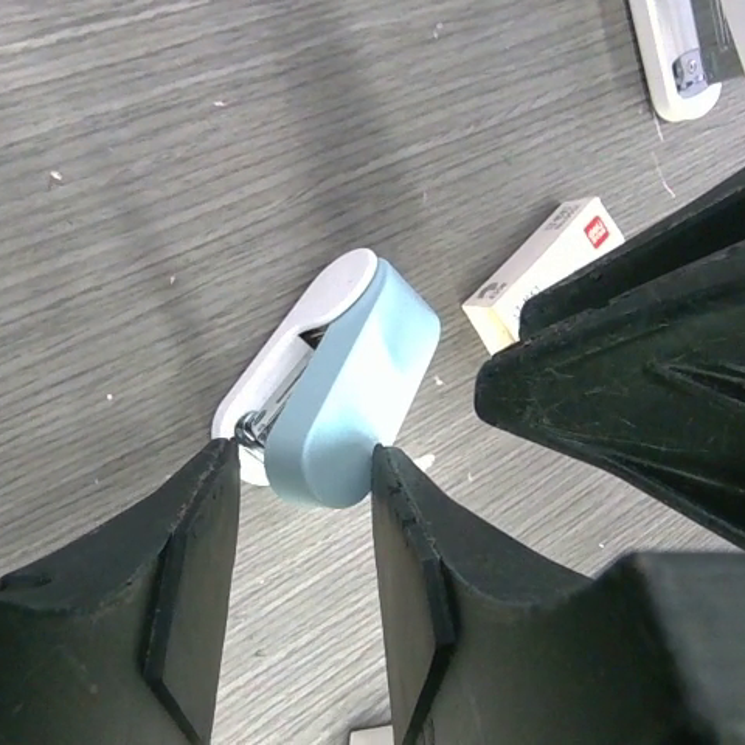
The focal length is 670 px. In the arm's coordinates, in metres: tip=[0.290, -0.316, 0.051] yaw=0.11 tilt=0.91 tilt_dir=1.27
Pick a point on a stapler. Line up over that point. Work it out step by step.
Stapler: pixel (315, 404)
Going straight down, the gripper lands at: (302, 457)
Error right in the image ≈ 0.000 m
Error up in the image ≈ 0.012 m
Image right, in the arm's axes = (cos(yaw), sin(yaw)) = (cos(0.11), sin(0.11)) = (0.994, 0.110)
Image up, in the arm's axes = (-sin(yaw), cos(yaw)) = (-0.110, 0.994)
Move = error right · image right + error up · image up = 0.000 · (0.994, 0.110) + 0.012 · (-0.110, 0.994) = (-0.001, 0.012) m
Goal = tip + move = (0.290, -0.316) + (-0.001, 0.012) = (0.289, -0.304) m
Length of the move = √((-0.001)² + 0.012²) = 0.012 m
Lined up to begin with (within 0.02 m)? 0.012 < 0.02, so yes
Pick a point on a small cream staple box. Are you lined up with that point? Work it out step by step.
Small cream staple box: pixel (576, 236)
Going straight down, the gripper lands at: (302, 457)
Error right in the image ≈ 0.101 m
Error up in the image ≈ 0.057 m
Image right, in the arm's axes = (cos(yaw), sin(yaw)) = (cos(0.11), sin(0.11)) = (0.994, 0.110)
Image up, in the arm's axes = (-sin(yaw), cos(yaw)) = (-0.110, 0.994)
Move = error right · image right + error up · image up = 0.101 · (0.994, 0.110) + 0.057 · (-0.110, 0.994) = (0.094, 0.068) m
Goal = tip + move = (0.290, -0.316) + (0.094, 0.068) = (0.384, -0.248) m
Length of the move = √(0.094² + 0.068²) = 0.116 m
Lined up (within 0.02 m)? 0.116 ≥ 0.02, so no
